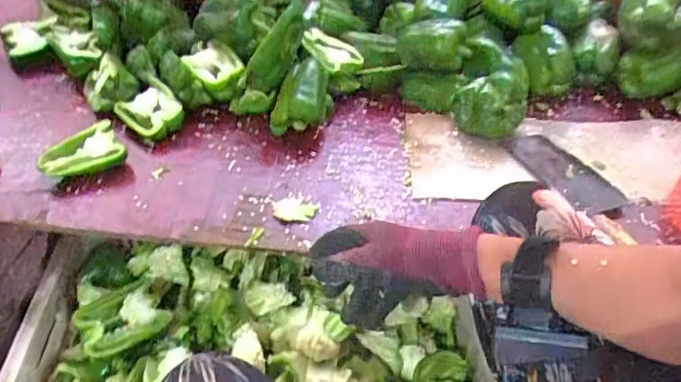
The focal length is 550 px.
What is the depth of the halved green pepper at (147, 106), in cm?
74.9
